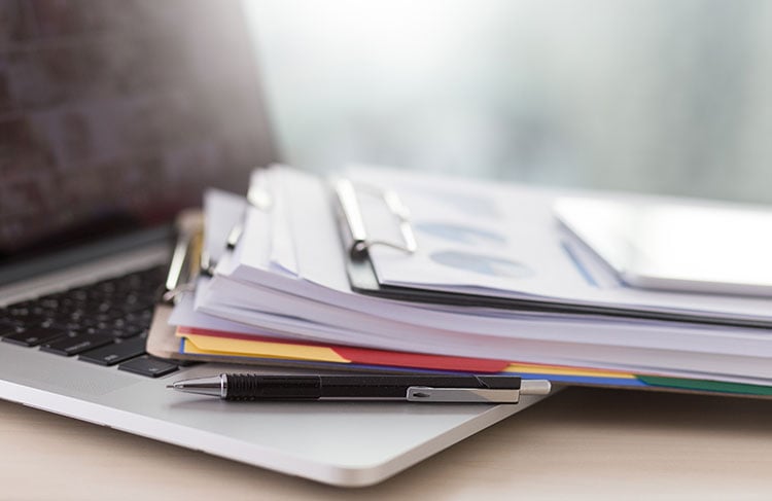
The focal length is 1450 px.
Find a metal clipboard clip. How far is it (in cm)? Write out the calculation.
Location: (185, 255)
Edges: (173, 301), (196, 211)
Apparent size = √((196 - 173)² + (301 - 211)²) = 93 px
Real size ≈ 4.6 cm
Distance = focal length · real size / apparent size = 1450 · 4.6 / 93 = 71.7 cm
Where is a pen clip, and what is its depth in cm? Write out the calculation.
Location: (461, 395)
Edges: (407, 394), (519, 396)
Apparent size = √((519 - 407)² + (396 - 394)²) = 112 px
Real size ≈ 4.1 cm
Distance = focal length · real size / apparent size = 1450 · 4.1 / 112 = 53.1 cm
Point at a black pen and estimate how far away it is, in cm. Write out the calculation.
Location: (367, 389)
Edges: (170, 386), (550, 386)
Apparent size = 550 - 170 = 380 px
Real size ≈ 13.8 cm
Distance = focal length · real size / apparent size = 1450 · 13.8 / 380 = 52.7 cm
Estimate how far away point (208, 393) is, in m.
0.520
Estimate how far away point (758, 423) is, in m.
0.581
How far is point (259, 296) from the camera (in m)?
0.550
